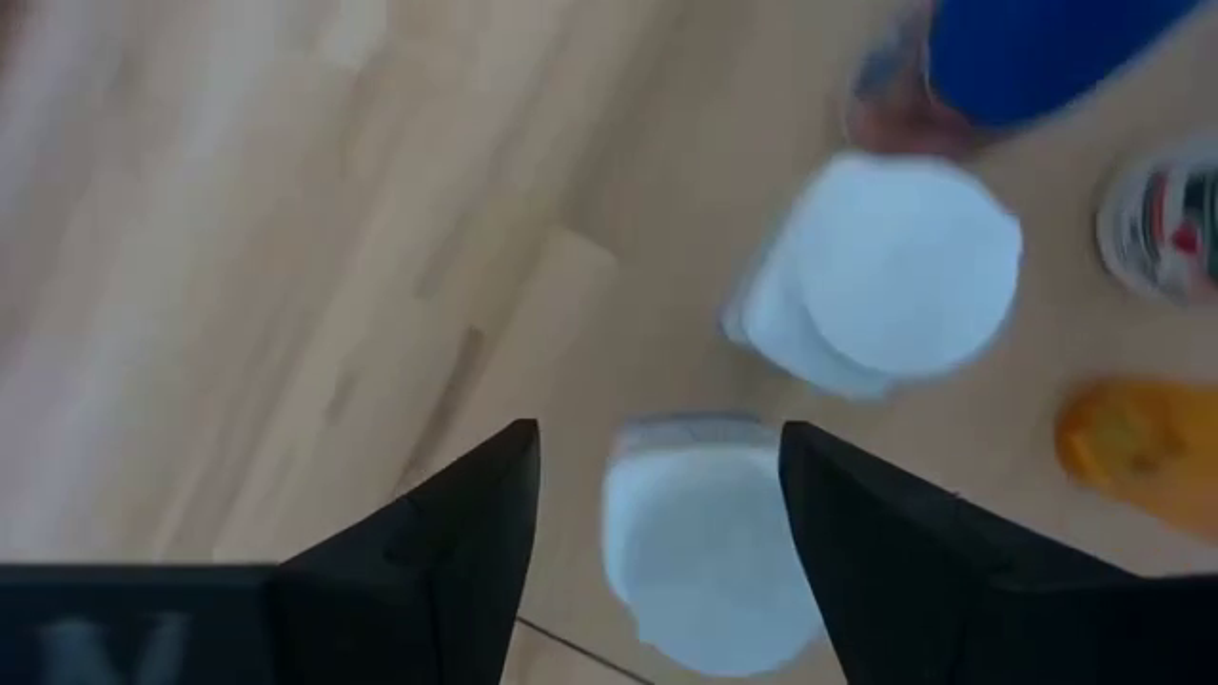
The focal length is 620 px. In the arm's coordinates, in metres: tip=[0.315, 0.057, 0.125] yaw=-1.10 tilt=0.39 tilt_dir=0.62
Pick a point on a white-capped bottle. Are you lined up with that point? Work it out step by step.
White-capped bottle: at (689, 552)
Spot straight below the gripper: (663, 418)
Gap right in the image ≈ 0.004 m
Gap up in the image ≈ -0.019 m
Image right, in the arm's axes = (cos(yaw), sin(yaw)) = (cos(-1.10), sin(-1.10)) = (0.454, -0.891)
Image up, in the arm's axes = (-sin(yaw), cos(yaw)) = (0.891, 0.454)
Move = gap right × image right + gap up × image up = 0.004 × (0.454, -0.891) + (-0.019) × (0.891, 0.454) = (-0.015, -0.012) m
New position = tip + move = (0.315, 0.057) + (-0.015, -0.012) = (0.300, 0.045) m
Length of the move = √((-0.015)² + (-0.012)²) = 0.019 m
Lined up (within 0.02 m)? 0.019 < 0.02, so yes
